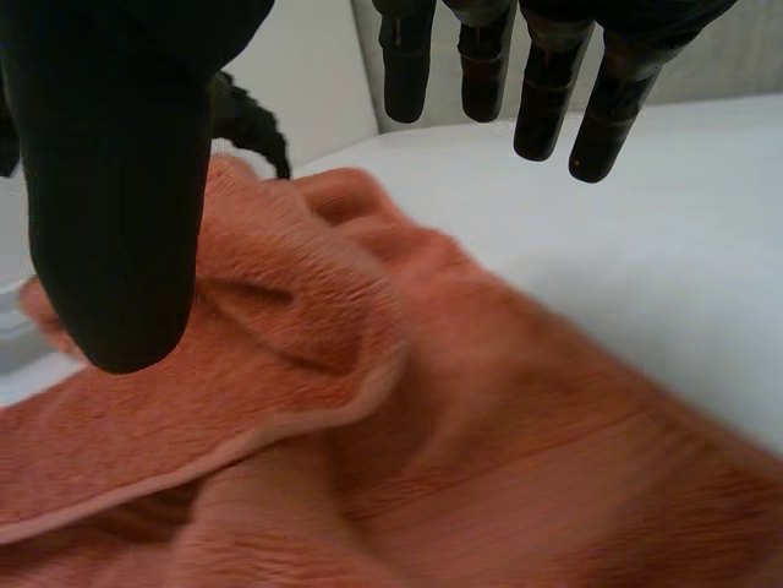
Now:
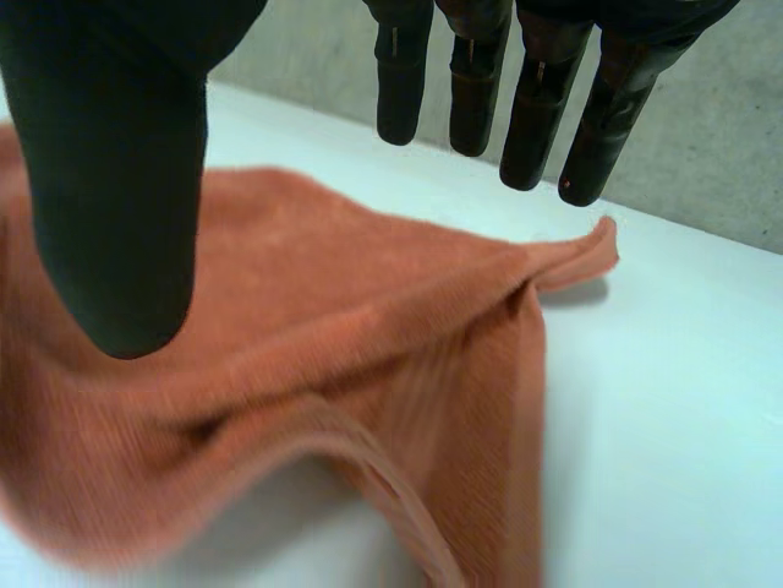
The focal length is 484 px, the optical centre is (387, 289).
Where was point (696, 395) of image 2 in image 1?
out of view
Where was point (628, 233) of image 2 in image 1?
out of view
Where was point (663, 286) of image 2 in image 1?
out of view
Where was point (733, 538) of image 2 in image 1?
out of view
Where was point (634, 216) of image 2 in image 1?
out of view
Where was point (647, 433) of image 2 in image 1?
out of view
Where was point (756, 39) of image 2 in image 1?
out of view
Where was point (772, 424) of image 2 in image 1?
out of view
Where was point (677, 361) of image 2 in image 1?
out of view
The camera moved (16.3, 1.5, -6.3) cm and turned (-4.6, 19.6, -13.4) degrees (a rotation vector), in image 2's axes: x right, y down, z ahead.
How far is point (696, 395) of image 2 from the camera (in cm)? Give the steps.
Match in image 1: out of view, so can't triangulate
Depth by eye ~ 27.5 cm
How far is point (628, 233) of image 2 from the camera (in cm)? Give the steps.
Match in image 1: out of view, so can't triangulate
Depth by eye ~ 49.9 cm
